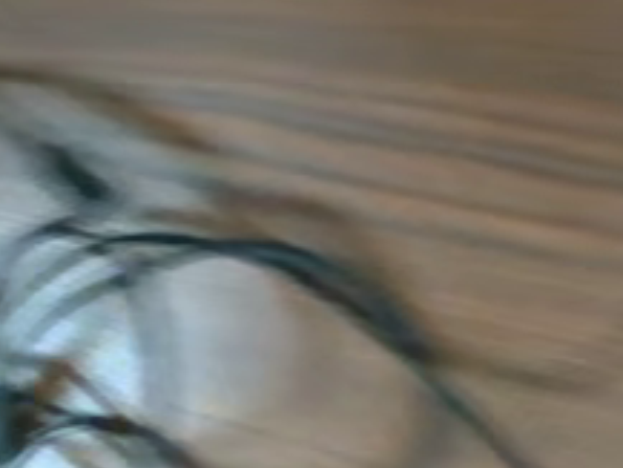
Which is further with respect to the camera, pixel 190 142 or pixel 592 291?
pixel 190 142

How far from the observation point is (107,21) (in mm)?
254

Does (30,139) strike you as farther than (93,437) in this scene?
No

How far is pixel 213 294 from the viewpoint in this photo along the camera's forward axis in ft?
0.868

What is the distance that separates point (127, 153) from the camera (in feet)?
0.864

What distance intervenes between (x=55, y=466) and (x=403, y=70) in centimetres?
18.2

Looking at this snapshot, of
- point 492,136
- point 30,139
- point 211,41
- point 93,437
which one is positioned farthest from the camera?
point 93,437

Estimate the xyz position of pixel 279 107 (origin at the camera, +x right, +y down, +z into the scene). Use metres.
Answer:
(-0.008, -0.032, 0.239)

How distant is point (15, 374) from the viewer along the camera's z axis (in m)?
0.307

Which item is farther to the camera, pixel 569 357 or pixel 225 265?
pixel 225 265

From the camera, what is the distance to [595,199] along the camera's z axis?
0.696ft

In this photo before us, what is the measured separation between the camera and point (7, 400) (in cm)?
31.3

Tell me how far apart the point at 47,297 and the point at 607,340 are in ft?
0.553

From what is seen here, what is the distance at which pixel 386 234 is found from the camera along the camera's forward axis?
0.236 meters

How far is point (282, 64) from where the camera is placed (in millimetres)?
235

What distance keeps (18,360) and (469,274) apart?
0.157 metres

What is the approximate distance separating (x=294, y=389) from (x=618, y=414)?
0.286 feet

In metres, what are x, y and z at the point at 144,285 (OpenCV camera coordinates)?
(-0.049, 0.015, 0.274)

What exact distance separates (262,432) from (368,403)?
1.44 inches

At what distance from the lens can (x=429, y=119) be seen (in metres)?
0.223

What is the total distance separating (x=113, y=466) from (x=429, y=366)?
0.388 ft

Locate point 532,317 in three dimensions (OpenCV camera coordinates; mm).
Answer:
(53, 20, 226)

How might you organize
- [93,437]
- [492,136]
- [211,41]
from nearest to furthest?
[492,136] < [211,41] < [93,437]
